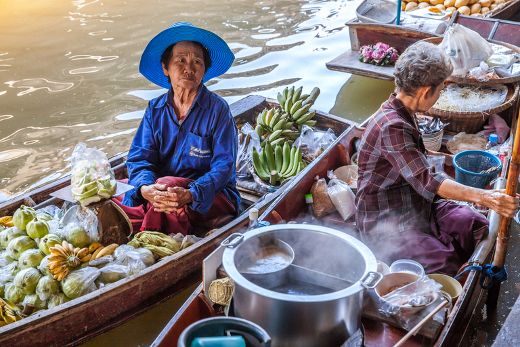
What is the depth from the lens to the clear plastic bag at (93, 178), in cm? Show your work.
Edges: (84, 143), (84, 206)
Real span across the line of sight ≈ 39.7 cm
Apparent span = 206 − 143 = 63 px
Focal length ≈ 420 px
Depth = focal length × real span ÷ apparent span = 420 × 39.7 ÷ 63 = 264.7 cm
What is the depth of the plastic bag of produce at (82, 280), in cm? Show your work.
Edges: (61, 289), (100, 272)
Real span across the line of sight ≈ 25.3 cm
Apparent span = √((100 − 61)² + (289 − 272)²) = 43 px
Depth = focal length × real span ÷ apparent span = 420 × 25.3 ÷ 43 = 247.1 cm
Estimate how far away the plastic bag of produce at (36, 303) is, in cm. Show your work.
Edges: (24, 297), (46, 307)
Real span across the line of sight ≈ 14.3 cm
Apparent span = √((46 − 24)² + (307 − 297)²) = 24 px
Depth = focal length × real span ÷ apparent span = 420 × 14.3 ÷ 24 = 250.2 cm
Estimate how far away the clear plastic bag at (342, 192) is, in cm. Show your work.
Edges: (327, 173), (353, 215)
Real span across the line of sight ≈ 34.6 cm
Apparent span = √((353 − 327)² + (215 − 173)²) = 49 px
Depth = focal length × real span ÷ apparent span = 420 × 34.6 ÷ 49 = 296.6 cm
